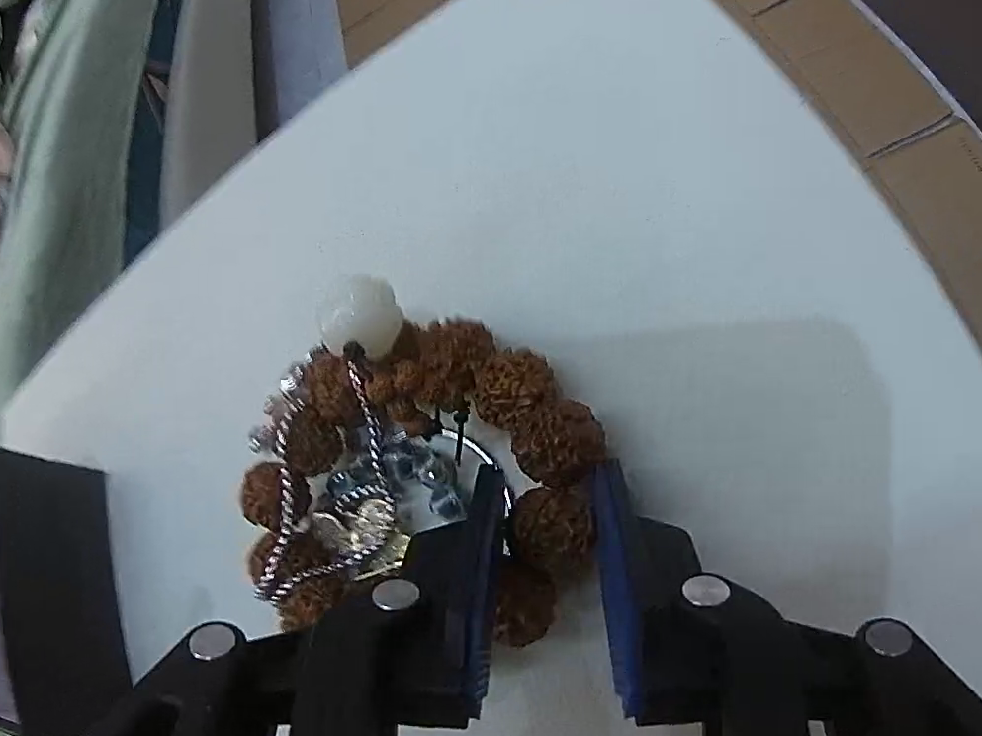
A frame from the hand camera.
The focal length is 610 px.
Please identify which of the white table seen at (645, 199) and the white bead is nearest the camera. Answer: The white bead, I think.
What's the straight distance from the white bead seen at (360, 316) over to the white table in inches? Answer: Straight line: 3 inches.
